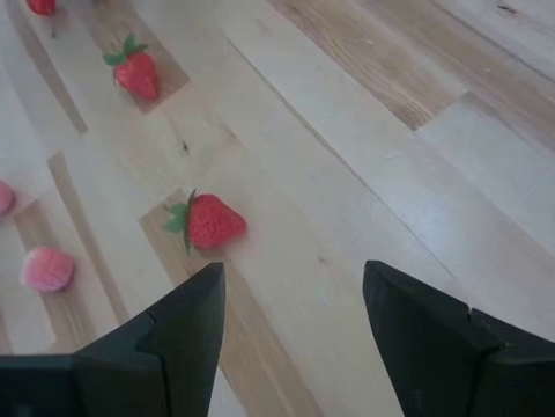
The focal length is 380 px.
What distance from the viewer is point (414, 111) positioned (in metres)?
0.24

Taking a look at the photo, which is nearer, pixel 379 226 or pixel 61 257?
pixel 379 226

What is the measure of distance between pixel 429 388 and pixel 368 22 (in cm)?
26.2

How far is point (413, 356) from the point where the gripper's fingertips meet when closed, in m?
0.04

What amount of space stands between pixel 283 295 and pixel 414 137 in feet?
0.41

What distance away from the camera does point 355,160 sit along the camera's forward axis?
238 millimetres

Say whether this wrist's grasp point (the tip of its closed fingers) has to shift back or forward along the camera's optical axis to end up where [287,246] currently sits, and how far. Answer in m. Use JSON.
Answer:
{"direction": "forward", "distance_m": 0.119}

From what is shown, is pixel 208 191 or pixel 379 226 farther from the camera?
pixel 208 191

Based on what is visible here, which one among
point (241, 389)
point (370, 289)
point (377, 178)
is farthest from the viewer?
point (377, 178)

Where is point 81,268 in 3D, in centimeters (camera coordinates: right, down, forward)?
(-13.7, 4.2, 25.6)

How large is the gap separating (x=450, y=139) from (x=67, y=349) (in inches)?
10.82

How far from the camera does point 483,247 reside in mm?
204

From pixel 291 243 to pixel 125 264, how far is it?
0.376ft

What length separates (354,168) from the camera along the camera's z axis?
0.24 metres

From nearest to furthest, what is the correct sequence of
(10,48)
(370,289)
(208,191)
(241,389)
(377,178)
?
(370,289) → (241,389) → (377,178) → (208,191) → (10,48)

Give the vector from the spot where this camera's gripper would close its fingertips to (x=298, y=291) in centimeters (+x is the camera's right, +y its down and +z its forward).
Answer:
(0.6, 2.8, 10.8)

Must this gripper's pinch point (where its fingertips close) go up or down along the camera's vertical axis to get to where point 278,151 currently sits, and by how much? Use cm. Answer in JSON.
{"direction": "up", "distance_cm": 5.8}

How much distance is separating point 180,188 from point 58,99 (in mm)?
161

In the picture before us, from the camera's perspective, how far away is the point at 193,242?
0.22 metres

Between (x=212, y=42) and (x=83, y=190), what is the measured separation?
0.15 metres

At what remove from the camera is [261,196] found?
0.24m

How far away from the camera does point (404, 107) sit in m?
0.24

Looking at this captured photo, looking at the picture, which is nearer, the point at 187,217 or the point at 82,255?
the point at 187,217

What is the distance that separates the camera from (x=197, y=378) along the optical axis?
74 mm

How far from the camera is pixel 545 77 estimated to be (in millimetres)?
229

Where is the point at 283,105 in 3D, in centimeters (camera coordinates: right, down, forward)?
(0.4, -7.1, 26.3)

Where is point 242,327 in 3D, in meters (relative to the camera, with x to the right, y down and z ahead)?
(-0.021, 0.069, 0.218)
